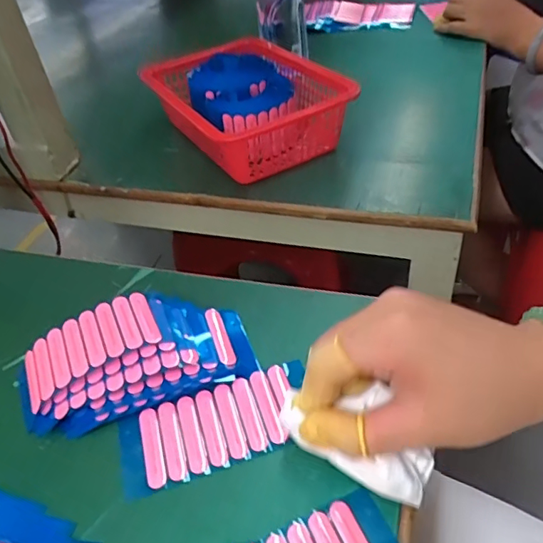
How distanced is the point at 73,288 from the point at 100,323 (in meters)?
0.088

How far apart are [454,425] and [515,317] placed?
780 mm

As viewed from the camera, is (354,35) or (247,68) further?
(354,35)

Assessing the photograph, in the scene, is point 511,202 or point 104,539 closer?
point 104,539

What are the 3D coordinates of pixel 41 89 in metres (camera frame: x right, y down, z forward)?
(-0.221, -0.175, 0.494)

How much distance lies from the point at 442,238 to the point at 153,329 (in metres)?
0.252

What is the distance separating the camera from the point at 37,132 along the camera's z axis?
19.72 inches

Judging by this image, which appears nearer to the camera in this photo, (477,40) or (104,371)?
(104,371)

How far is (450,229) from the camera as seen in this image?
42.4 centimetres

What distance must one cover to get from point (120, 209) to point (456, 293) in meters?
0.812

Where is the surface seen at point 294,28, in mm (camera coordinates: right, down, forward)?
(29, -300, 634)

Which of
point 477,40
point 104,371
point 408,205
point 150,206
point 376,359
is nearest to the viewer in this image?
point 376,359

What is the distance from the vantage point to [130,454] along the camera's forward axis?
30.0cm

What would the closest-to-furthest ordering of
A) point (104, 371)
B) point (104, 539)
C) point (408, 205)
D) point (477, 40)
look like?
point (104, 539)
point (104, 371)
point (408, 205)
point (477, 40)

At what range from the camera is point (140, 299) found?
35.1 centimetres

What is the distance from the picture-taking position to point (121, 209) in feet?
1.763

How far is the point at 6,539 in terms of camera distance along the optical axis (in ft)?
0.850

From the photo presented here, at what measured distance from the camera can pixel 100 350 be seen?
31.8 centimetres

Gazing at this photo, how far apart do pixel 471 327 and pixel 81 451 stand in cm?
23.0

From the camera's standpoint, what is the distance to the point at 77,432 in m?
0.310

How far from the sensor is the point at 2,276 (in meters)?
0.426

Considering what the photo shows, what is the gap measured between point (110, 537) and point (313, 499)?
10.7 cm

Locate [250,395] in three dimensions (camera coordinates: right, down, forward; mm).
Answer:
(-13, 77, 317)
